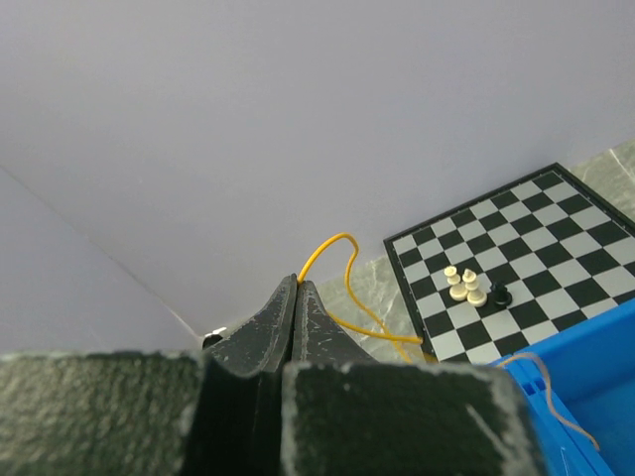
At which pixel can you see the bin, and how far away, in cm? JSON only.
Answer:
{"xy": [595, 368], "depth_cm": 38.2}

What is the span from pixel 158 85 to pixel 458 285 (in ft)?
1.61

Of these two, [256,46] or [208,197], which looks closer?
[256,46]

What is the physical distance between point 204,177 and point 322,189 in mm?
187

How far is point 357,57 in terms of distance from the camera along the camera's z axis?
0.52m

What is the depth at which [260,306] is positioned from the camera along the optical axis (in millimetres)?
779

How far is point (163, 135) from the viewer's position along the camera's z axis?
554mm

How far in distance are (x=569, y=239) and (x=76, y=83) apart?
0.69 metres

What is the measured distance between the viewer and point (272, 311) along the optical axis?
106 mm

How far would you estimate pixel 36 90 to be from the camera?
50.1cm

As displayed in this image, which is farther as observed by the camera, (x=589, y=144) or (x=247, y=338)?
(x=589, y=144)

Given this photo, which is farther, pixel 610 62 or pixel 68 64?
pixel 610 62

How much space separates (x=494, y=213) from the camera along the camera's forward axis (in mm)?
626

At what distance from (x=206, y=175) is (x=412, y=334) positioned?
0.39 m

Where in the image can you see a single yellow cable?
(347, 281)

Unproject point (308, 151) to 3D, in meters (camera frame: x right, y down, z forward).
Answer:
(-0.012, -0.136, 0.591)

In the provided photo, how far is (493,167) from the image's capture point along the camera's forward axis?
25.17 inches

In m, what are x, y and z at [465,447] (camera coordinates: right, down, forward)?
(0.012, 0.016, 0.030)

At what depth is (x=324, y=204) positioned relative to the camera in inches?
25.66
